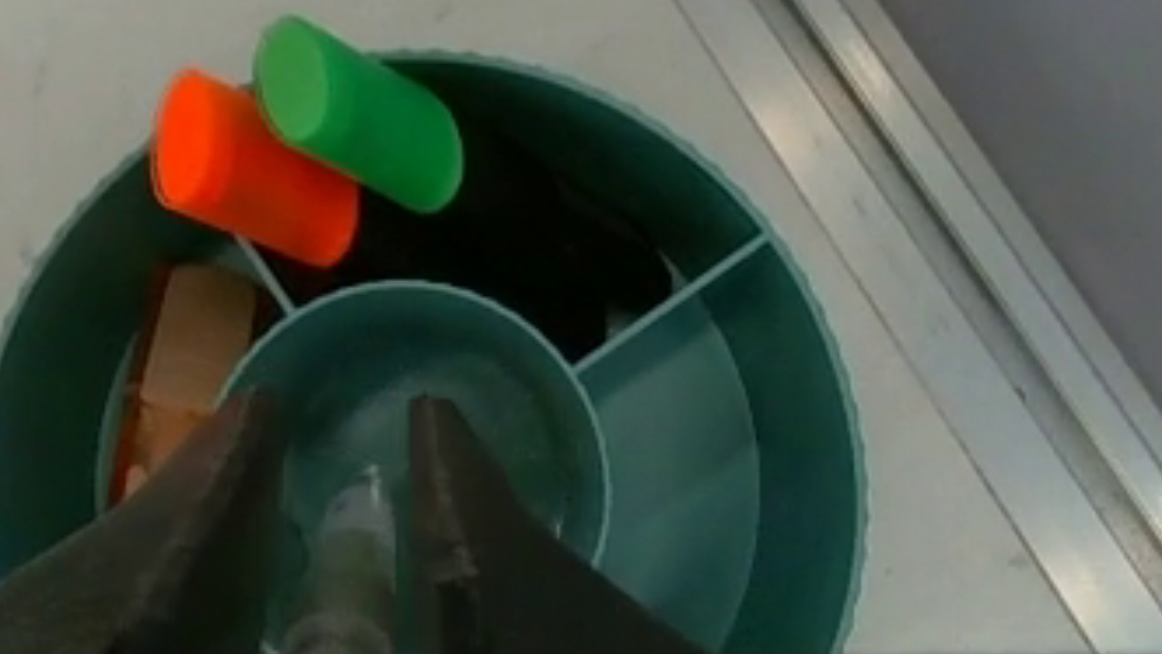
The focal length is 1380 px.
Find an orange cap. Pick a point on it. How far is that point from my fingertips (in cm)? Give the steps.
Where the fingertips would meet: at (338, 432), depth ≈ 14.9 cm
Orange cap: at (229, 173), depth ≈ 21.6 cm
Forward = object depth − fingertip depth = 21.6 − 14.9 = 6.7 cm
Right of the fingertips ≈ -2.0 cm
Down from the fingertips ≈ -3.3 cm
Distance = √(forward² + right² + down²) = √(6.7² + (-2.0)² + (-3.3)²) = 7.7 cm
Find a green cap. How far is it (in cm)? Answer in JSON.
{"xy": [337, 103], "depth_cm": 21.0}
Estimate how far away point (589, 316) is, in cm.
27.0
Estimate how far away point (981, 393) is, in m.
0.328
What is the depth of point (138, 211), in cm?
25.2
